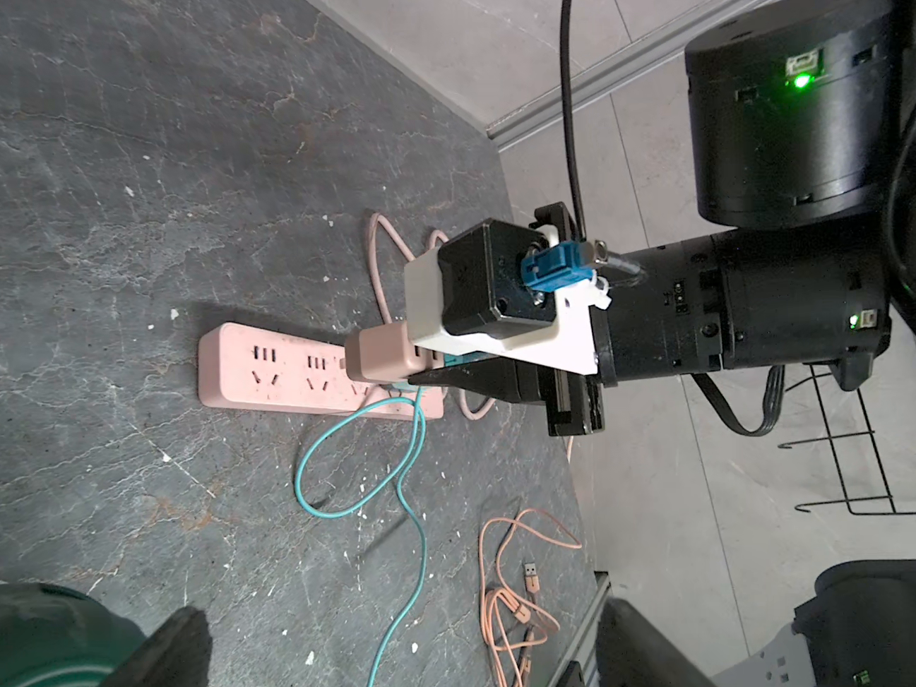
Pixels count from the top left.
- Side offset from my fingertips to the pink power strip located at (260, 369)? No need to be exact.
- For the pink power strip located at (260, 369): 8 centimetres left.
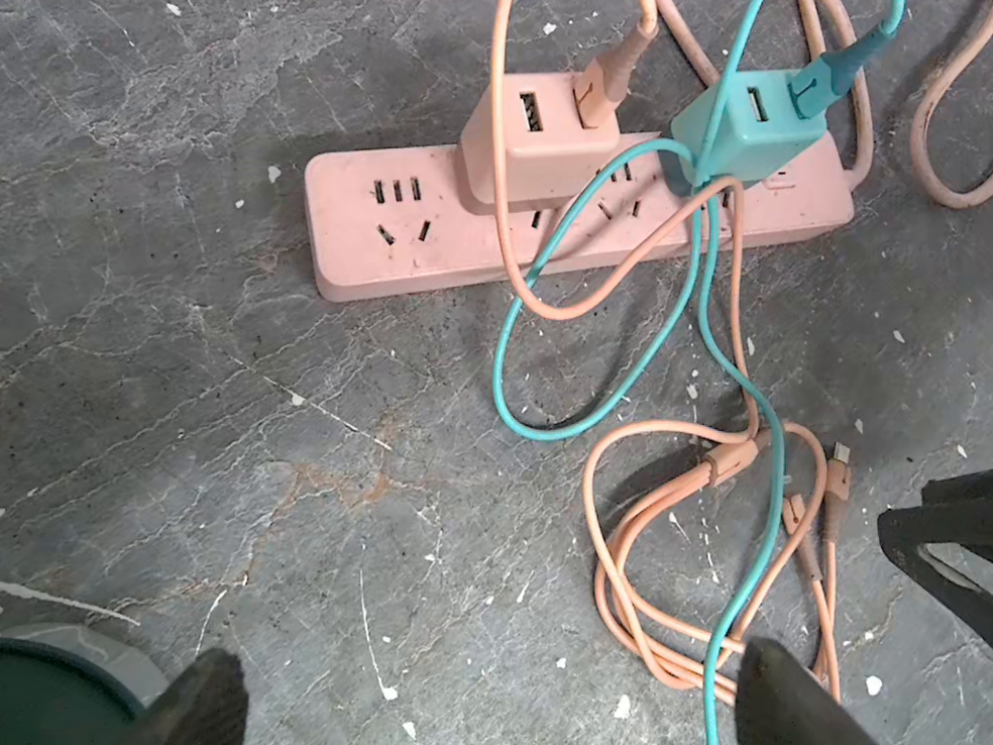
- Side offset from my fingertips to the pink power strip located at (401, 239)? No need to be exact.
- For the pink power strip located at (401, 239): 3 centimetres left.
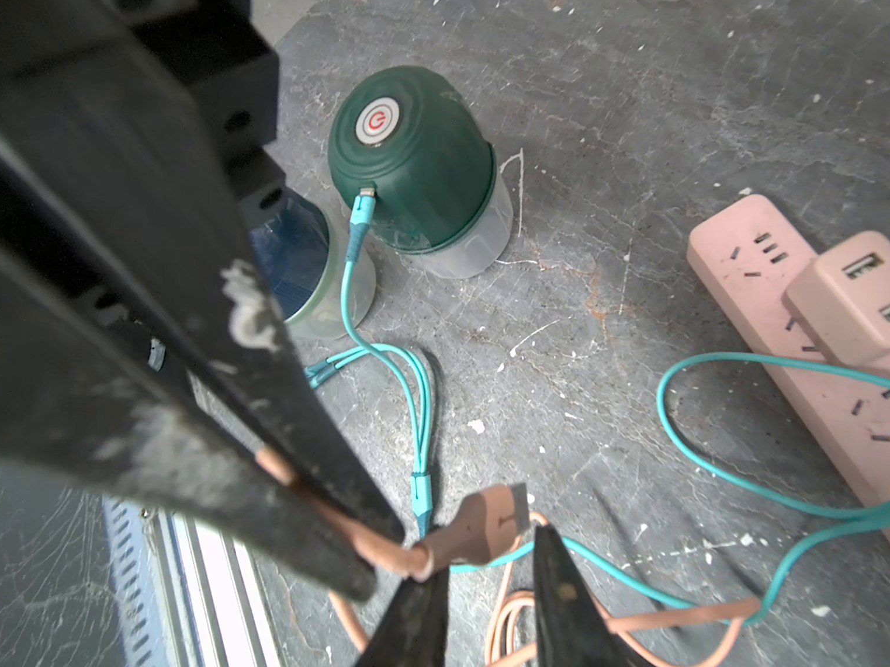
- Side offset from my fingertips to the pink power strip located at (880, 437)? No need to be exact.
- For the pink power strip located at (880, 437): 17 centimetres right.
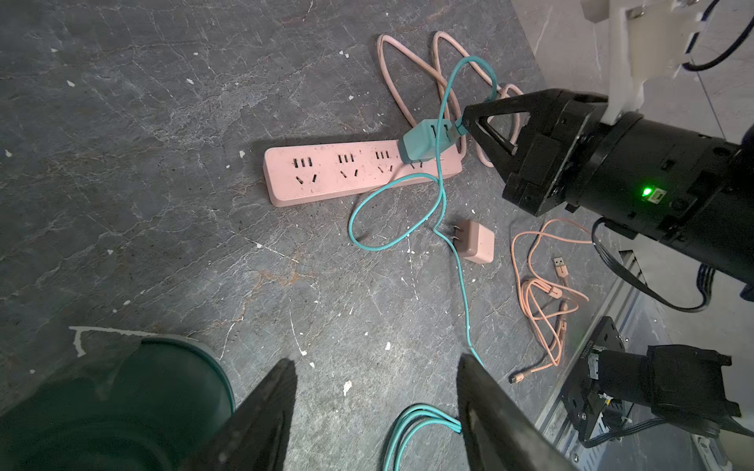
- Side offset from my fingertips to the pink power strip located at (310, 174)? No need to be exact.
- For the pink power strip located at (310, 174): 6 centimetres left.
